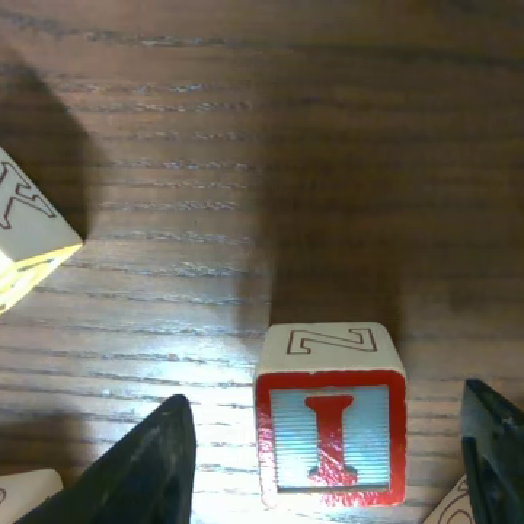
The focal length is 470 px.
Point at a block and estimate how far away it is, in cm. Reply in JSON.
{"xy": [329, 380], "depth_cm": 8.9}
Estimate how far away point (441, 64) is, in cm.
10.9
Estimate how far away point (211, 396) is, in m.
0.123
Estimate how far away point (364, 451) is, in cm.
9.2
